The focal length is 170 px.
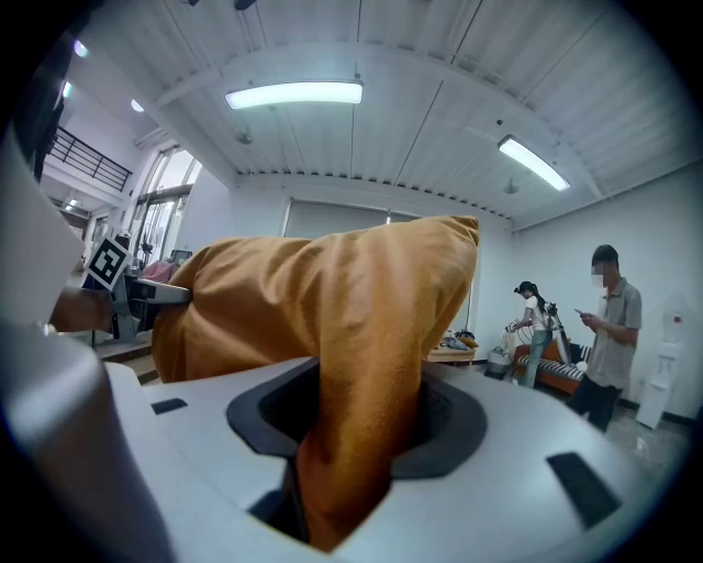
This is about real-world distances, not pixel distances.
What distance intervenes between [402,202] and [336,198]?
1.14 metres

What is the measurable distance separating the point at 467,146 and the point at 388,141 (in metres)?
0.95

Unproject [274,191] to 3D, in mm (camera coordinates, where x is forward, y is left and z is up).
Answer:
(2588, 1484, 1559)

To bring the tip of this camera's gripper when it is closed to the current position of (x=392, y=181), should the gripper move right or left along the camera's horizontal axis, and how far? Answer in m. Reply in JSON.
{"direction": "right", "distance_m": 0.597}

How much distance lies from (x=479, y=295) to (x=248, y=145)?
175.85 inches

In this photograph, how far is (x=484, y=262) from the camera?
8.742 ft

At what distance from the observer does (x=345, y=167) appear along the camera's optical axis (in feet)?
7.39

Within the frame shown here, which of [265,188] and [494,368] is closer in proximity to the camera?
[494,368]

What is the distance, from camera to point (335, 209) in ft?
9.17

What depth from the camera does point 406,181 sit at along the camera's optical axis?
2405mm

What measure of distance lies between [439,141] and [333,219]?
6.480 ft

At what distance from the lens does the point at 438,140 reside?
1456 mm

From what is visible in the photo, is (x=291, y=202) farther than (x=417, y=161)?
Yes

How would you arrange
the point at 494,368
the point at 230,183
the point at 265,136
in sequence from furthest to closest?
the point at 230,183 → the point at 494,368 → the point at 265,136

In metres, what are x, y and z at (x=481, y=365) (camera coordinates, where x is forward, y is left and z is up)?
(2.427, -2.304, -1.603)

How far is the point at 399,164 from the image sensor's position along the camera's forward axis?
2022 mm

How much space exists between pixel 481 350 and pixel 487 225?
2.41m

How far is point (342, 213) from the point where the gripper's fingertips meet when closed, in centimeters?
295.6

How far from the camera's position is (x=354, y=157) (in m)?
2.02

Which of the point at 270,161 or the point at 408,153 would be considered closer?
the point at 408,153

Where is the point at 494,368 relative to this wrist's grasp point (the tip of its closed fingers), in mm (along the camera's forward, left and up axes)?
(1793, -2104, -1317)

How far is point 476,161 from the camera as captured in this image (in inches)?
62.51

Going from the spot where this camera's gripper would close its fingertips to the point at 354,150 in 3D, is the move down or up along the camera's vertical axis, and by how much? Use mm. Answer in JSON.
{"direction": "up", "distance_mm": 1751}

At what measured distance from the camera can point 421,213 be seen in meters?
2.77

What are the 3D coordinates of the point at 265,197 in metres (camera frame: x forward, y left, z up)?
(2.575, 1.643, 1.462)

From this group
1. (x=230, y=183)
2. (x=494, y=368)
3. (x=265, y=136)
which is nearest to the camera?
(x=265, y=136)

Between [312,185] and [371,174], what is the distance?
996mm
